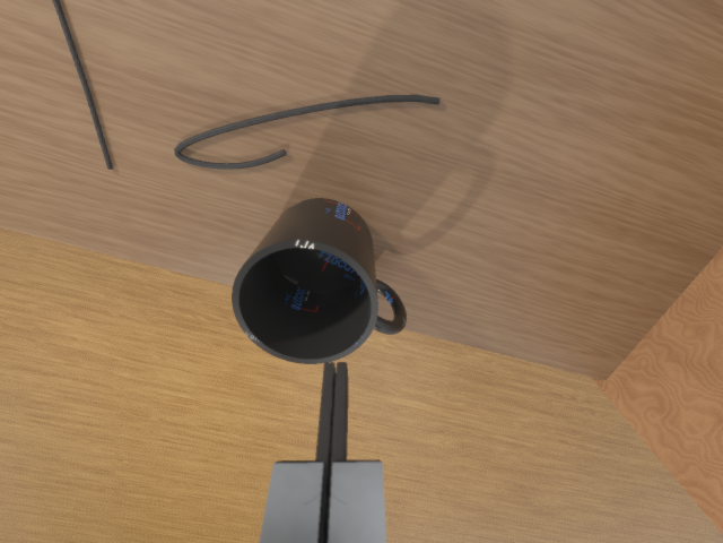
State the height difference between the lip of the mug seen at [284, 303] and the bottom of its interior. Approx. 0.086 m.
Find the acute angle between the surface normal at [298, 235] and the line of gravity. Approx. 89°.
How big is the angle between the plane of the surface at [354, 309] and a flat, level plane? Approx. 90°.
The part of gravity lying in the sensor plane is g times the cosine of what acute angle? Approx. 63°.
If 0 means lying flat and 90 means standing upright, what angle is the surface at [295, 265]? Approx. 0°.
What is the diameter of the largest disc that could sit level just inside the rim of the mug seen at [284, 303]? Approx. 0.081 m.
